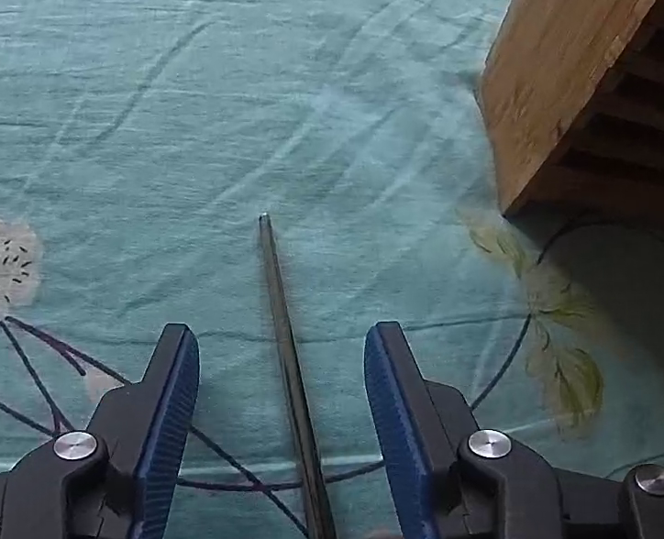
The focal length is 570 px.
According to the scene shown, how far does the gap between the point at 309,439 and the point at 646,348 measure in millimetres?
121

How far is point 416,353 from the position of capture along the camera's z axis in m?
0.156

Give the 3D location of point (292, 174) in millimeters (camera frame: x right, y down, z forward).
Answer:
(-12, -29, 173)

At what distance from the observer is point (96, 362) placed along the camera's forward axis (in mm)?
133

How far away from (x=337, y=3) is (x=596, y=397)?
180 mm

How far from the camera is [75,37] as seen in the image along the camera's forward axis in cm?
17.8

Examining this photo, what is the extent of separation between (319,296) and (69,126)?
0.095 metres

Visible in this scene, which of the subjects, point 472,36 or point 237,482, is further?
point 472,36

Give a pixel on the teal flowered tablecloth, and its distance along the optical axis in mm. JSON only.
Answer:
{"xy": [90, 81], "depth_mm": 171}

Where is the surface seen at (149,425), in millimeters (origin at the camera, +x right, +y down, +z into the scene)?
(-29, 26, 86)

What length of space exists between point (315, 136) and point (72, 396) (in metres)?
0.110

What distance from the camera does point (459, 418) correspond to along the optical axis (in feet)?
0.308

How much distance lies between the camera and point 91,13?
0.608 feet

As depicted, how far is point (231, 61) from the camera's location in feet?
0.620

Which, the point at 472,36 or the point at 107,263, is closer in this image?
the point at 107,263

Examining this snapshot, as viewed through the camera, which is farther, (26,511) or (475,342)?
(475,342)

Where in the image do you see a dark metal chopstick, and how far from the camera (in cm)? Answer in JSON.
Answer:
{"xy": [302, 411], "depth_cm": 14.2}

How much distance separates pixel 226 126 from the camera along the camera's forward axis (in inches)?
6.90

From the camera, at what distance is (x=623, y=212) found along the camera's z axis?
0.189 meters
